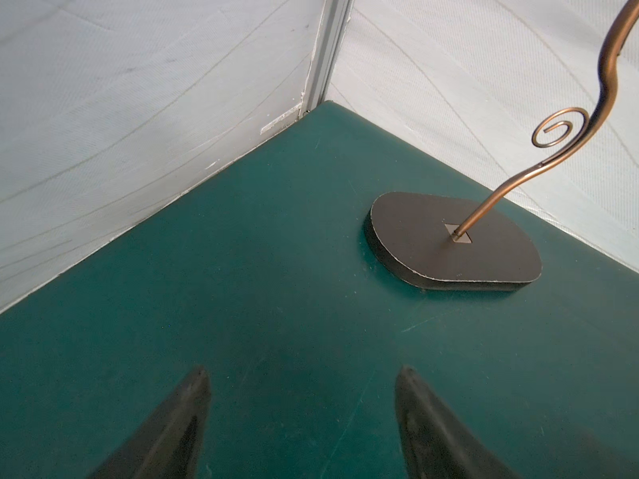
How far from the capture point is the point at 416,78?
0.429 m

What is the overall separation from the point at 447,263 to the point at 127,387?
0.943ft

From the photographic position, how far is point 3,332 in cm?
16.0

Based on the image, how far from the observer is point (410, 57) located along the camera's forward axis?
16.52 inches

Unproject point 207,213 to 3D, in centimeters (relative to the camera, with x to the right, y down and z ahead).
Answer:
(-11.3, -2.5, 26.2)

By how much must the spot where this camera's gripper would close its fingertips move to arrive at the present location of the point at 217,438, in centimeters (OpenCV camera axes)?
(-5.7, 6.5, 6.6)

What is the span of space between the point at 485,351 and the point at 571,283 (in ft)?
0.632

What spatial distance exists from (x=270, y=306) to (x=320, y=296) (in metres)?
0.045

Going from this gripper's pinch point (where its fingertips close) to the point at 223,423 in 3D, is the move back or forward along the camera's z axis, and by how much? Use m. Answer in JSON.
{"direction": "forward", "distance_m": 0.071}

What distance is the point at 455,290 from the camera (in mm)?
289

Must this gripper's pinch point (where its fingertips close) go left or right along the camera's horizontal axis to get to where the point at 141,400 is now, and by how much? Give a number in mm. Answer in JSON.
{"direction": "left", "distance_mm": 105}

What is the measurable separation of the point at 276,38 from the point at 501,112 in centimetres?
33.1

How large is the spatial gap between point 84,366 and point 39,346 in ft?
0.104

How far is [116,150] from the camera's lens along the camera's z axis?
8.57 inches

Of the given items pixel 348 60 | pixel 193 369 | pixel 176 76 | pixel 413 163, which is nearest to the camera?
pixel 193 369

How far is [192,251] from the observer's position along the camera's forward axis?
9.13 inches

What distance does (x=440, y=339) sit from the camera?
0.250 meters

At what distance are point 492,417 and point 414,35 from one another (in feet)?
1.482

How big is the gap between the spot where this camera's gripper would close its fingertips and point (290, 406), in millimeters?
106

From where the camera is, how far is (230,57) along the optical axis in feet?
0.942

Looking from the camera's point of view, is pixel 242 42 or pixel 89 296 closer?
pixel 89 296

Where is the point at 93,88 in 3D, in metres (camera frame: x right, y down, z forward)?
(-0.162, -0.101, 0.179)

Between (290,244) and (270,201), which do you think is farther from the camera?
(270,201)

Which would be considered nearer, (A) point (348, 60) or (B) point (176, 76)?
(B) point (176, 76)

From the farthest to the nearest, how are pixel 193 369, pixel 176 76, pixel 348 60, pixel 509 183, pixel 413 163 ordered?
pixel 348 60, pixel 413 163, pixel 509 183, pixel 176 76, pixel 193 369

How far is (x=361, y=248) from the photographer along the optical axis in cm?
29.0

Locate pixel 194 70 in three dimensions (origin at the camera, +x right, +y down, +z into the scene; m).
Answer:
(-0.123, -0.155, 0.251)
